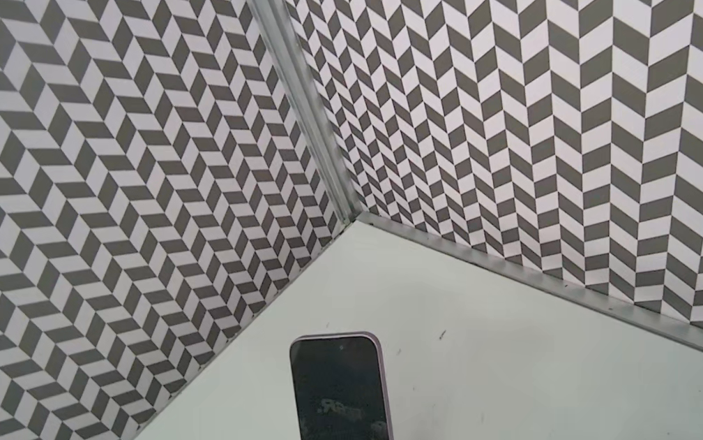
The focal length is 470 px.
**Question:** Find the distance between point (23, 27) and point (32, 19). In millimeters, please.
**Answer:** 11 millimetres

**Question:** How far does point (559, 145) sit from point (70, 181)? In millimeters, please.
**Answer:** 504 millimetres

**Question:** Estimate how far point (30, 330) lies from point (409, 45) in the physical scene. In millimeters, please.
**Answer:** 507 millimetres

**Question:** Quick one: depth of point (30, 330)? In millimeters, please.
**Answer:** 514 millimetres

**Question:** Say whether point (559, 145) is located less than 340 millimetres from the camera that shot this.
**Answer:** no

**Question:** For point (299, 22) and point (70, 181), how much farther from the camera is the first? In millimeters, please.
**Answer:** 76 millimetres

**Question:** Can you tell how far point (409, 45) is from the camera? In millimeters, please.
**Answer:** 479 millimetres

